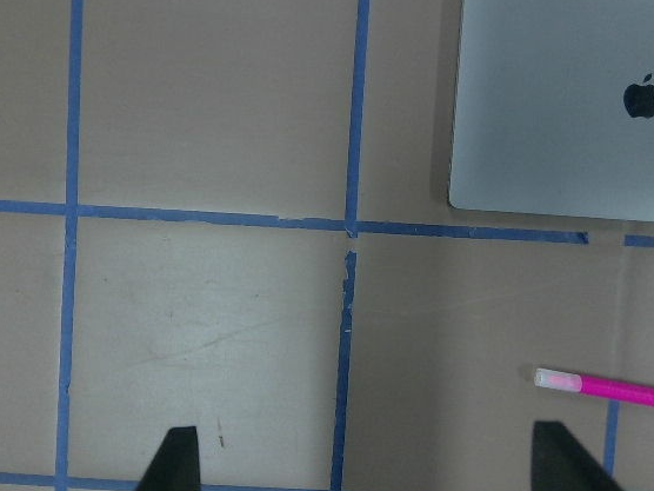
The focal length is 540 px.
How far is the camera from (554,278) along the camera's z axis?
1.560 feet

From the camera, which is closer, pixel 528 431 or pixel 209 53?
pixel 209 53

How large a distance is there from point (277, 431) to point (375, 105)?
0.966 ft

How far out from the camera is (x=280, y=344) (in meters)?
0.473

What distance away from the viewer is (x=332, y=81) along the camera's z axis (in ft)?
1.501

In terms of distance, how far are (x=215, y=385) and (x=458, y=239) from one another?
245 millimetres

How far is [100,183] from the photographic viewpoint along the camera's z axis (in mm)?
459

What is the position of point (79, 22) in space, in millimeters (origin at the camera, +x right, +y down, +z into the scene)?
(-207, -186, 449)

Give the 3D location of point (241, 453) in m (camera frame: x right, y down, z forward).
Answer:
(-0.075, 0.182, 0.479)

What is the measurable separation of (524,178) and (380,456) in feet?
0.890

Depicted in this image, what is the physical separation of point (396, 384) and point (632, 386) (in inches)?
8.03

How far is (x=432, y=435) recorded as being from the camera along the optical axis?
483 millimetres

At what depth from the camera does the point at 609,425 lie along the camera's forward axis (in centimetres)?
48.7

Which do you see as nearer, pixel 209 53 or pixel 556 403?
pixel 209 53

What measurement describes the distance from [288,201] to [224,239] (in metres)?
0.064

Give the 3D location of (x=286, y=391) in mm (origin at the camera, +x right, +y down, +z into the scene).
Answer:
(-35, 127, 476)

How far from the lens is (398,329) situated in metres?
0.475

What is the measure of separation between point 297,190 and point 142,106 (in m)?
0.147

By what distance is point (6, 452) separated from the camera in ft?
1.553

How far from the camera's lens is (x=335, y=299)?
471 millimetres
